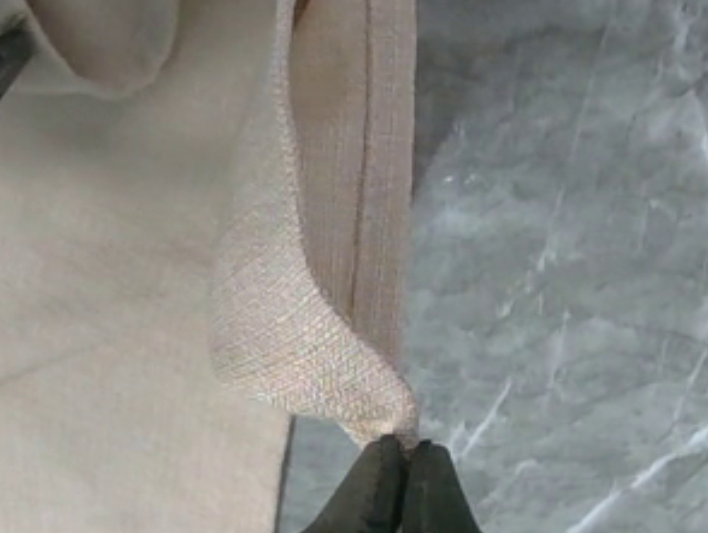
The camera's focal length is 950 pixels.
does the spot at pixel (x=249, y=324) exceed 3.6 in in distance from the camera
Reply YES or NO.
YES
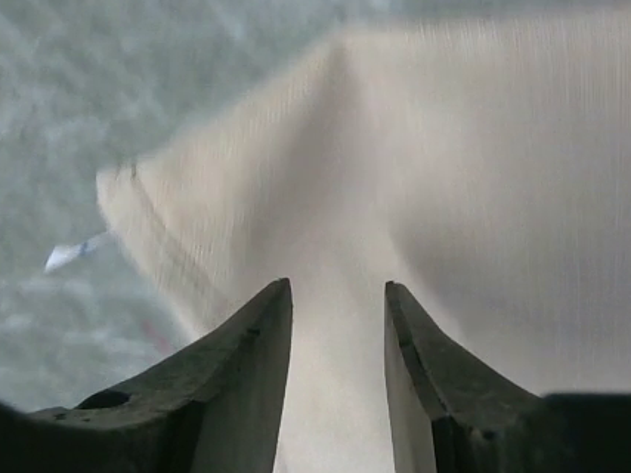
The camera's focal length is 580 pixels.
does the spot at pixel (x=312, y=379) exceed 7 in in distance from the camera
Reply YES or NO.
YES
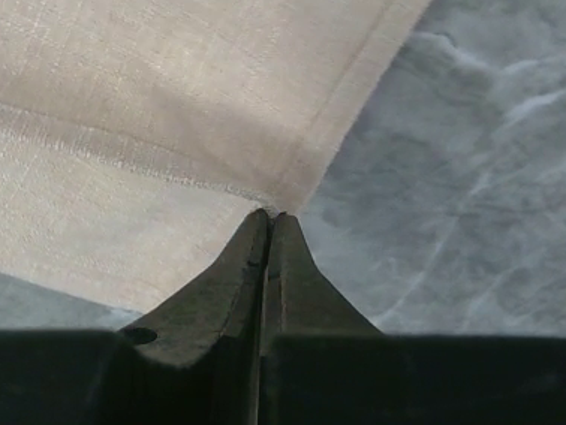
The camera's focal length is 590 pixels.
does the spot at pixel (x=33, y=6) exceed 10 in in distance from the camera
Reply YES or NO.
NO
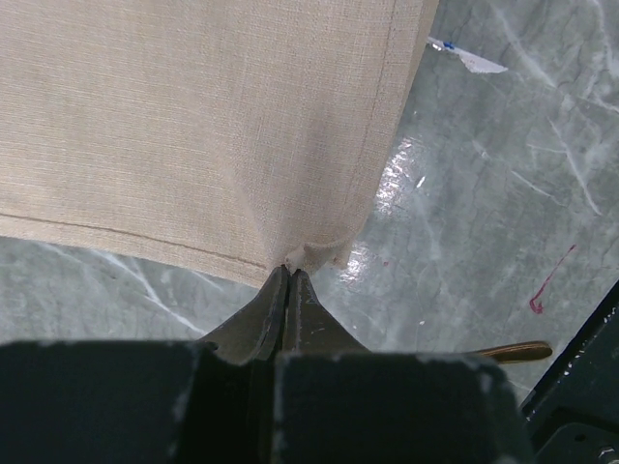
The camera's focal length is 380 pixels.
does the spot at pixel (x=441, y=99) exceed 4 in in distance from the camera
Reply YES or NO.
YES
